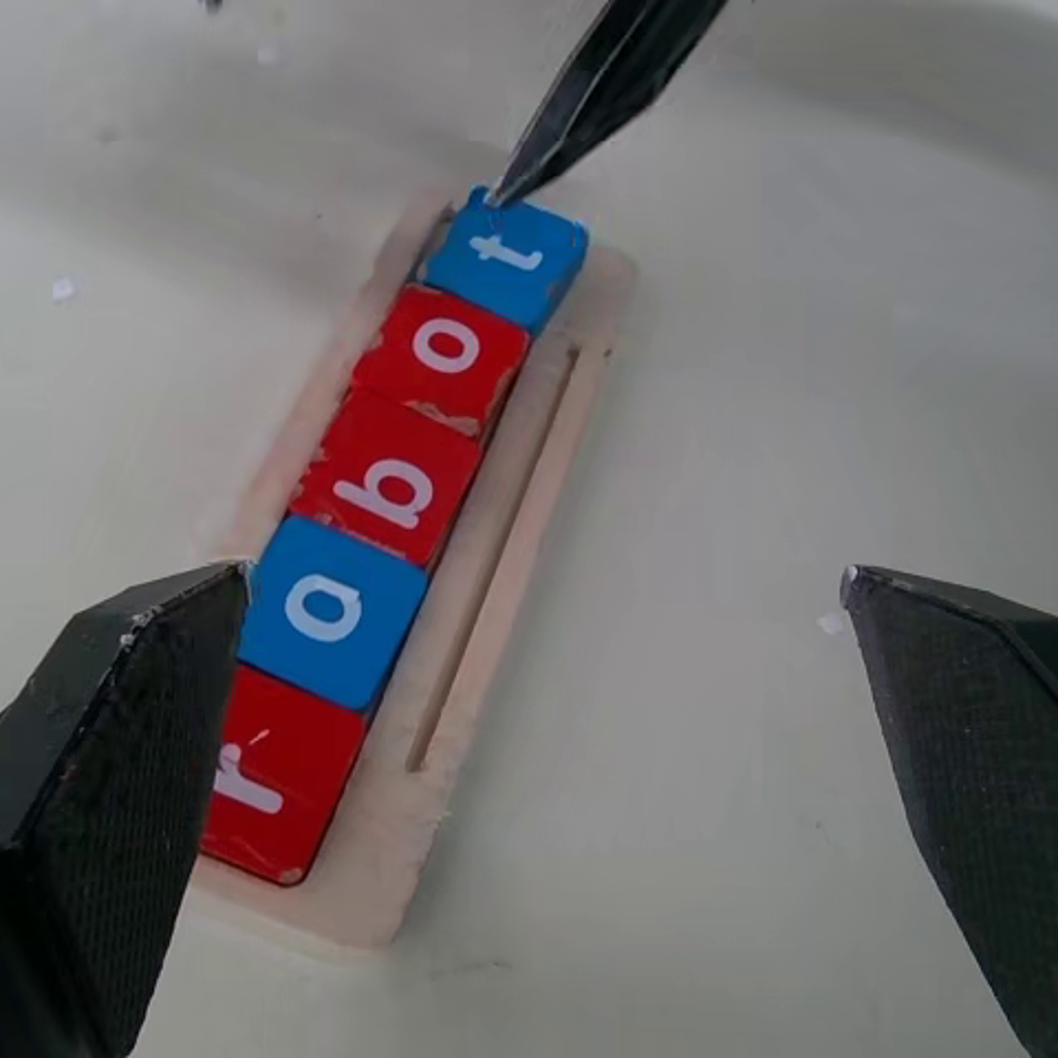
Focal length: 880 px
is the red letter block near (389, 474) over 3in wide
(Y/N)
N
